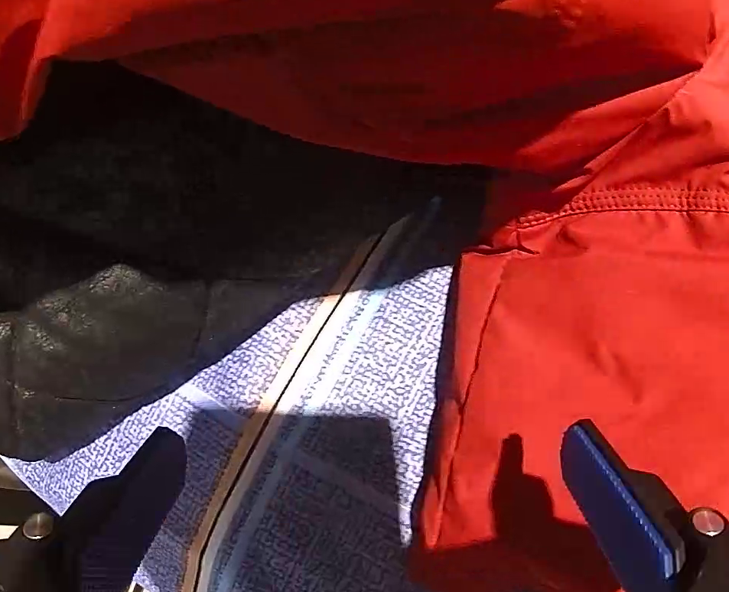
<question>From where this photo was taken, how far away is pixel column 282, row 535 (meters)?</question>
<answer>0.180</answer>
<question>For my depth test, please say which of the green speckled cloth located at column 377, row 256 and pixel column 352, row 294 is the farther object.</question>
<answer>not visible</answer>
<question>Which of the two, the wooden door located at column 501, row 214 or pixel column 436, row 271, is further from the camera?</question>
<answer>not visible</answer>
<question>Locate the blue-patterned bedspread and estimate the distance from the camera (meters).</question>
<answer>column 315, row 512, 0.182m</answer>
